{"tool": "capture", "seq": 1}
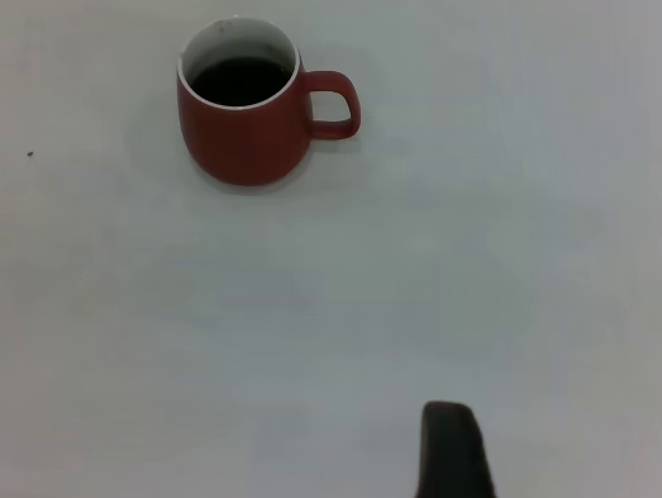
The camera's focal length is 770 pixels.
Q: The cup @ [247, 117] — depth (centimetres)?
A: I'd say 48.3 centimetres.
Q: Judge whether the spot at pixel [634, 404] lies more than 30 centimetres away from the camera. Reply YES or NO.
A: YES
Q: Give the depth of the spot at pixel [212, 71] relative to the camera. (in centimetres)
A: Its depth is about 53.2 centimetres.
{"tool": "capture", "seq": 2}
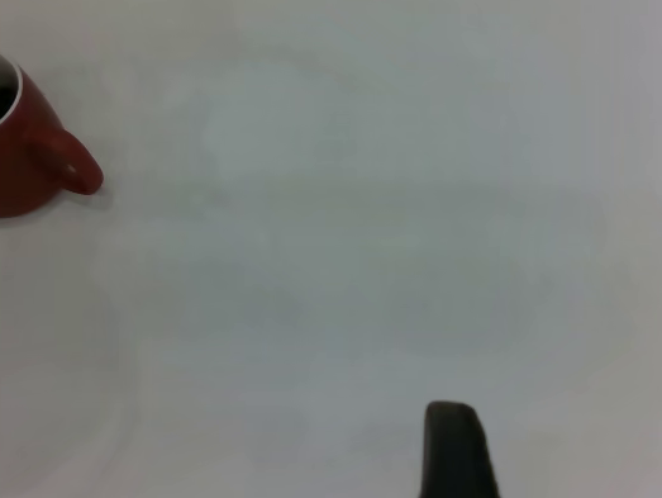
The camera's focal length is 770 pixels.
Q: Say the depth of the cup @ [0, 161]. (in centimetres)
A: Its depth is about 49.5 centimetres.
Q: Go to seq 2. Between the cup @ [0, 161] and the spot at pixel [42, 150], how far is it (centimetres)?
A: Close to 2.6 centimetres.
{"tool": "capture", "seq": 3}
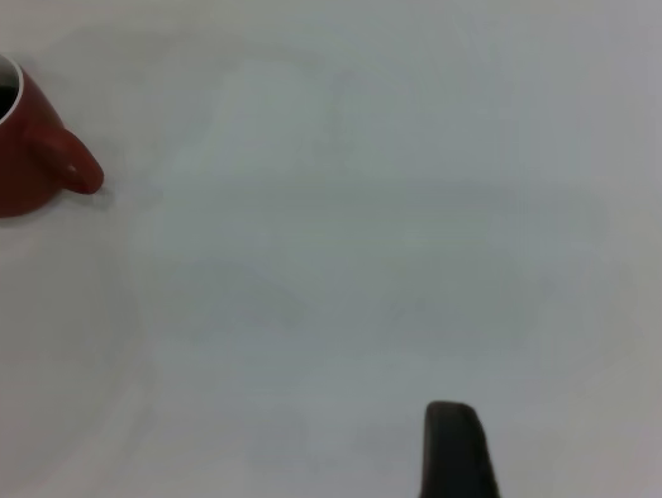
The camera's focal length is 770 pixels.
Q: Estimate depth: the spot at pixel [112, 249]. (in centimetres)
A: Roughly 53.4 centimetres.
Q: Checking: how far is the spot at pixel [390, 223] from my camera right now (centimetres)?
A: It's about 54.7 centimetres away.
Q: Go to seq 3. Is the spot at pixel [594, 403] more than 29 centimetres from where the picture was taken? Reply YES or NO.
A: YES
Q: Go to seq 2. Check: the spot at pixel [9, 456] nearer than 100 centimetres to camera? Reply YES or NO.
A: YES
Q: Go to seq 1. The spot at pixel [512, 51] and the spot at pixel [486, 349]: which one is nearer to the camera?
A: The nearer one is the spot at pixel [486, 349].
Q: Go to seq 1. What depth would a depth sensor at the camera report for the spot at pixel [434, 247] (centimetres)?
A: Around 54.0 centimetres.
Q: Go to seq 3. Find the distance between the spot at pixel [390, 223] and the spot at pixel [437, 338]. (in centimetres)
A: Somewhere around 9.2 centimetres.
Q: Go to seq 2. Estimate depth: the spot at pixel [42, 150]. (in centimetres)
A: 50.0 centimetres from the camera.
